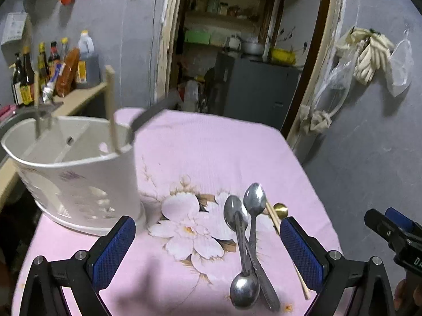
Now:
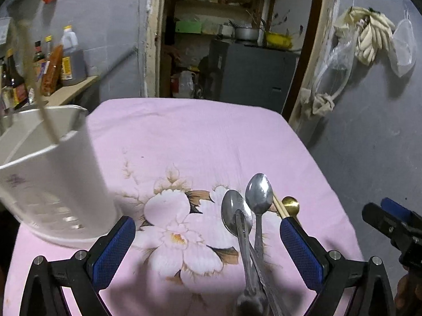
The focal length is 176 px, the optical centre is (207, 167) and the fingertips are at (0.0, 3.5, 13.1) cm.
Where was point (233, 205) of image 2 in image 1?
[233, 207]
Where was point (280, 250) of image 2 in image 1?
[270, 245]
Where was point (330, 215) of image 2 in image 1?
[316, 221]
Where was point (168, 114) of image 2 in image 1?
[179, 127]
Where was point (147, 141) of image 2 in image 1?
[162, 150]
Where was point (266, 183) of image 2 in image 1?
[261, 191]
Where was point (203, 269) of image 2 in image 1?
[209, 254]
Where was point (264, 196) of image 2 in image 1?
[259, 201]
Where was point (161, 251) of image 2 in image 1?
[176, 239]
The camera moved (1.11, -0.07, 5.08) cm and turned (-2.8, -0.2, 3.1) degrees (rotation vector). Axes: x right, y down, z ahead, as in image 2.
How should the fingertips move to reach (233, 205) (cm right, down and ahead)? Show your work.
In image 1: (233, 207)
Lens distortion: small
Without the rotation = (233, 207) rotated by (2.8, 0.2, -3.1) degrees = (235, 197)
Disparity in y = 197 - 205 = -8 px, too small to triangulate
Depth ≈ 19.9 cm
Right of the camera = (x - centre x) × depth / focal length = (233 - 207) × 19.9 / 176 = 2.9 cm
Down from the camera = (y - centre y) × depth / focal length = (205 - 167) × 19.9 / 176 = 4.3 cm
Offset = (right, down, depth) - fingertips = (2.9, 4.3, 19.9) - (0.0, 3.5, 13.1) = (2.9, 0.8, 6.8) cm
Between the fingers? no
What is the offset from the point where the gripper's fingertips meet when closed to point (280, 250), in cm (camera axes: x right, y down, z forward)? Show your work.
In image 1: (270, 245)
Lens distortion: too large to triangulate
Depth ≈ 16.5 cm
Right of the camera ≈ 7.9 cm
Down from the camera ≈ 9.1 cm
Offset = (right, down, depth) - fingertips = (7.9, 9.1, 16.5) - (0.0, 3.5, 13.1) = (7.9, 5.6, 3.4) cm
Between the fingers? no
